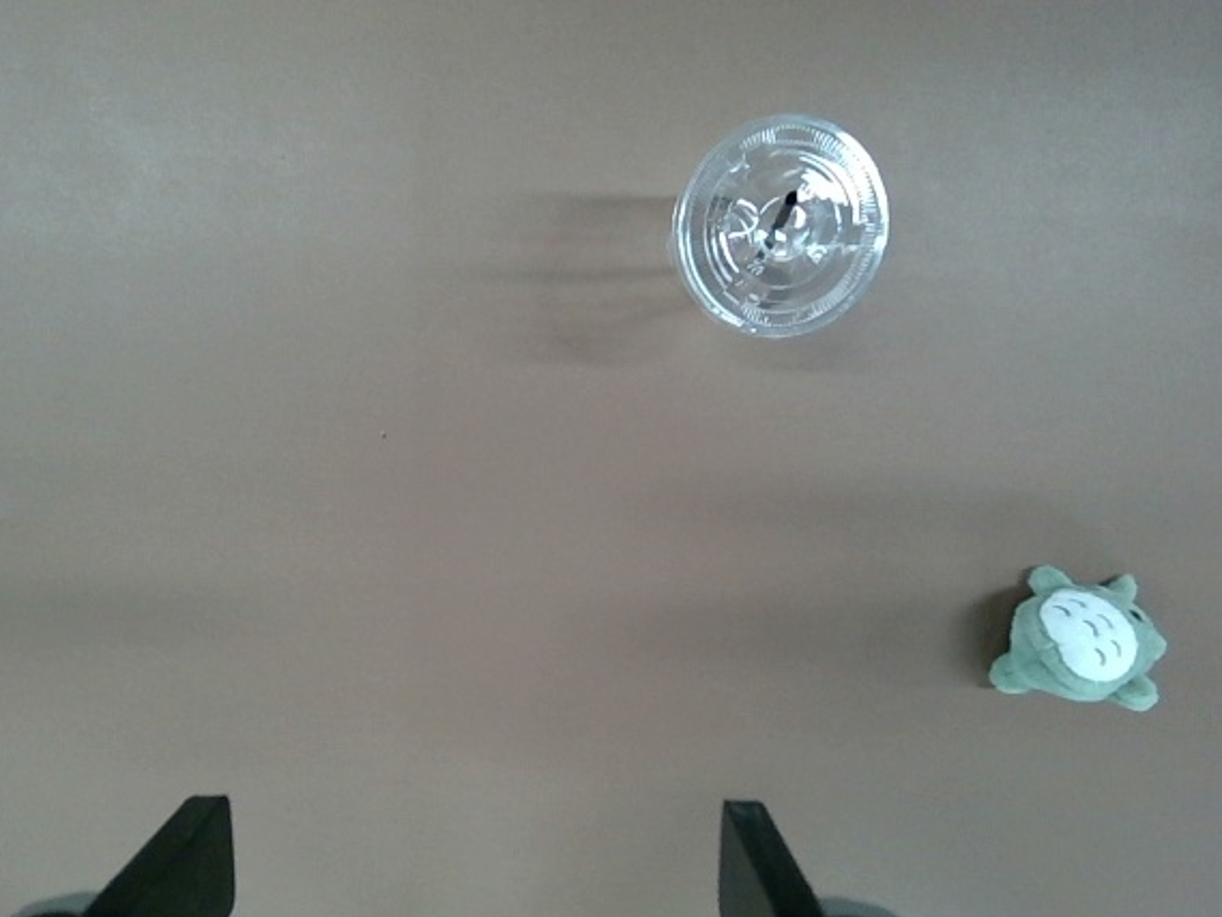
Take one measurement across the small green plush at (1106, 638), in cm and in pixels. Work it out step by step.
Actual size ≈ 10.1 cm
Opposite edges: (1012, 626), (1165, 647)
Apparent size = √((1165 - 1012)² + (647 - 626)²) = 154 px
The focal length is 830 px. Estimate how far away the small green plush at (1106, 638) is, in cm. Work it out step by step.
Distance from the camera = focal length · actual size / apparent size = 830 · 10.1 / 154 = 54.4 cm
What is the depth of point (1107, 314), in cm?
53.6
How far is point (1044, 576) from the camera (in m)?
0.574
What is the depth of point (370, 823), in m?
0.626
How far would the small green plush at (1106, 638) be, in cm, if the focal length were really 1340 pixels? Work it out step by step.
Distance from the camera = focal length · actual size / apparent size = 1340 · 10.1 / 154 = 87.9 cm
